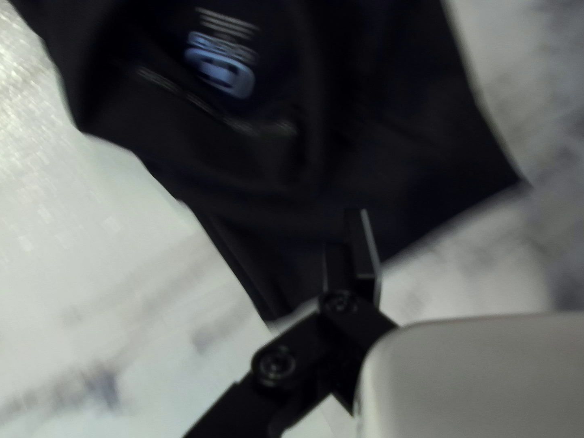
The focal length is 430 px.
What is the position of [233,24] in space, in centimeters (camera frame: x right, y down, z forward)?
(-3.4, -11.4, 25.1)

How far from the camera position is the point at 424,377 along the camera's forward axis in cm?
6.9

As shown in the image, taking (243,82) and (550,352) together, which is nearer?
(550,352)

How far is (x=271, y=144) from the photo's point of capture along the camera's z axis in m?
0.280

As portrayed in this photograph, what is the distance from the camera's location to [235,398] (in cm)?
9.1

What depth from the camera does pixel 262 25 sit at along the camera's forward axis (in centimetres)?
25.3

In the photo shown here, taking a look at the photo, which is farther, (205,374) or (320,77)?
(205,374)

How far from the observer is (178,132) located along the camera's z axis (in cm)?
25.9

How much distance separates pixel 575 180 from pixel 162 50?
14.31 inches

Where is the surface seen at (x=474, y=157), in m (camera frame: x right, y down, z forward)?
(0.147, -0.049, 0.340)

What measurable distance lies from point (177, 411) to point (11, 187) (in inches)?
8.60

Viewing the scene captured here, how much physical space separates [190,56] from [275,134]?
0.069 metres

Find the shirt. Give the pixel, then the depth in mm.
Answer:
(390, 138), 323 mm

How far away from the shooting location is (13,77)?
0.280m

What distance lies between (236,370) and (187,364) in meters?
0.042

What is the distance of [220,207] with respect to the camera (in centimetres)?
29.8

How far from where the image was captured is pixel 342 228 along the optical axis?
338 mm
